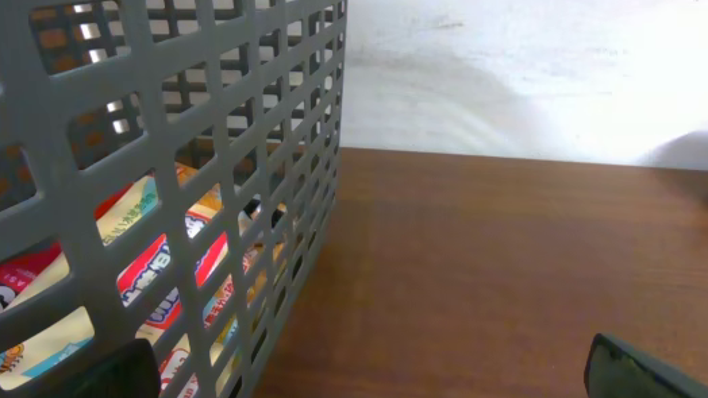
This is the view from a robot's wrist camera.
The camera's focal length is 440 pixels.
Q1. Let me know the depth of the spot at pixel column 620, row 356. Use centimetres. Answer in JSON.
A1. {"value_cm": 8.0}

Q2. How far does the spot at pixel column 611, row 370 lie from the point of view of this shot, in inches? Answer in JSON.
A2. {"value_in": 3.3}

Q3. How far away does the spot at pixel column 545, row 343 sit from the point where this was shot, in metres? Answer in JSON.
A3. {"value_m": 0.311}

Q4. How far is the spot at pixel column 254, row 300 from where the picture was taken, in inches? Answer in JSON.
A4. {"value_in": 9.6}

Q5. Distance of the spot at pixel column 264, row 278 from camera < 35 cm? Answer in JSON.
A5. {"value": true}

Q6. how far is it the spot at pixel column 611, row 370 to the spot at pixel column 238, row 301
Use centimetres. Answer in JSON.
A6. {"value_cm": 17.6}

